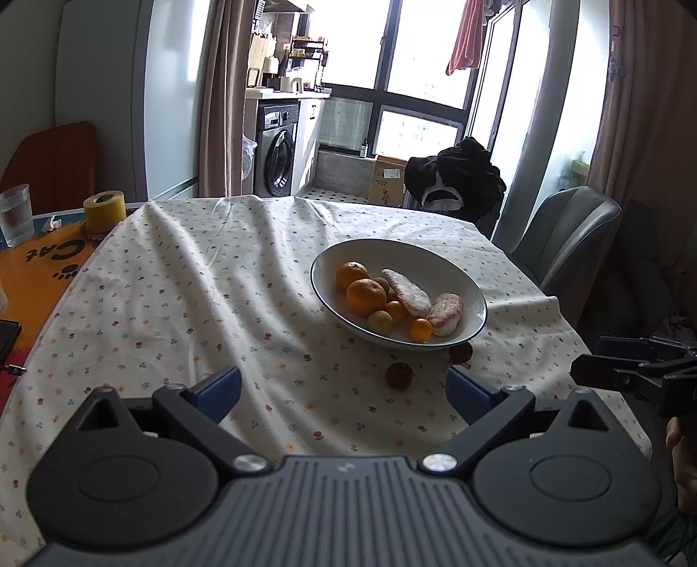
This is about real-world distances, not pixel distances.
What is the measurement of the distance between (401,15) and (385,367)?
119.32 inches

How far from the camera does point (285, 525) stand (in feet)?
0.140

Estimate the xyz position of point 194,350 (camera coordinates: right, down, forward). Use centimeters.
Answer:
(-14.4, 5.7, 28.6)

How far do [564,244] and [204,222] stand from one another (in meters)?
1.204

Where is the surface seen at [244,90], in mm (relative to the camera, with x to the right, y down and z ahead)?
(-421, -844, 1137)

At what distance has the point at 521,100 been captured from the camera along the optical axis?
1409 mm

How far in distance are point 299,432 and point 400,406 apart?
0.305 ft

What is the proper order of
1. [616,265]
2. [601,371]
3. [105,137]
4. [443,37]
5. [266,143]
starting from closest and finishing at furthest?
[601,371]
[105,137]
[616,265]
[266,143]
[443,37]

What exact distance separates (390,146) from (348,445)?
2.994m

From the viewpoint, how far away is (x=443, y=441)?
0.246 meters

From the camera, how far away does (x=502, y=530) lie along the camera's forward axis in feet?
0.125

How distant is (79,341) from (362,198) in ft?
9.008

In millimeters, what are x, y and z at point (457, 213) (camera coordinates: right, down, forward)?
(494, -336, 1326)

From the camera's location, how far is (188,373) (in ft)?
0.859

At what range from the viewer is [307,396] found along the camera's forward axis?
0.267m

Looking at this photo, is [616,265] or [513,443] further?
[616,265]

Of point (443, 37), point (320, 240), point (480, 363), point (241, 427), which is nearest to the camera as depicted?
point (241, 427)

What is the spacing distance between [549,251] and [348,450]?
1275 mm

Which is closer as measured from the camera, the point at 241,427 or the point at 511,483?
the point at 511,483

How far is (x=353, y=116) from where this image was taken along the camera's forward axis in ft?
8.952

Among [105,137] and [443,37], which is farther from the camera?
[443,37]

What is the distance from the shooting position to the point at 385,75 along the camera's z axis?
238.4 cm

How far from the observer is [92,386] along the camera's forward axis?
21.9 centimetres
